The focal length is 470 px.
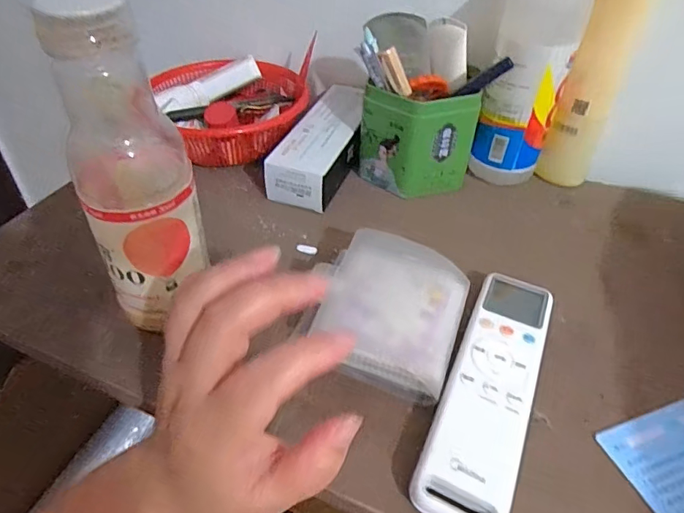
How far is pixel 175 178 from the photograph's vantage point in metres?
0.242

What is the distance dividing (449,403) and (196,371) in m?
0.148

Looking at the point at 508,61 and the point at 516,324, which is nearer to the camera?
the point at 516,324

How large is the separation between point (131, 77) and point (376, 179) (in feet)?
0.862

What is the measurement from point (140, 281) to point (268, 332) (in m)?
0.123

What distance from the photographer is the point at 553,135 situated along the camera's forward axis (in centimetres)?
43.1

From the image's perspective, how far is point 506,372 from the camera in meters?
0.285

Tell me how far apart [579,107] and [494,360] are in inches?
9.75

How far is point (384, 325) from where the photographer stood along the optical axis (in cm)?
29.6

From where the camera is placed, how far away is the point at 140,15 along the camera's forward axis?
49.9 cm

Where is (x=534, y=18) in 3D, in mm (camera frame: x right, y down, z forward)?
(145, -180, 363)

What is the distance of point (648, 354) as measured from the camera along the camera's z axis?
316mm

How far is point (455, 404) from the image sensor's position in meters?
0.269

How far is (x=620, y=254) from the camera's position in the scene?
38.0 centimetres

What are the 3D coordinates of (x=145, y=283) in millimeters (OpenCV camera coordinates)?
(-117, 16, 271)

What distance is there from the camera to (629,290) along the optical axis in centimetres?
35.2

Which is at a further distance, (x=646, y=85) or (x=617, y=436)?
(x=646, y=85)

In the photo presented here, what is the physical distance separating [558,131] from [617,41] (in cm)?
7.8

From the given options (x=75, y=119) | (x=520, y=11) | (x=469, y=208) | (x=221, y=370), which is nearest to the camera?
(x=221, y=370)

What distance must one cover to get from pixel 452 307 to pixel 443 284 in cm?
1.6

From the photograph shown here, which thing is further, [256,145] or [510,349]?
[256,145]

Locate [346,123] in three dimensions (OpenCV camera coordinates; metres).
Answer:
(0.003, -0.127, 0.445)

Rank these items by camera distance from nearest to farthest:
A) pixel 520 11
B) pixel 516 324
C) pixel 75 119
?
1. pixel 75 119
2. pixel 516 324
3. pixel 520 11
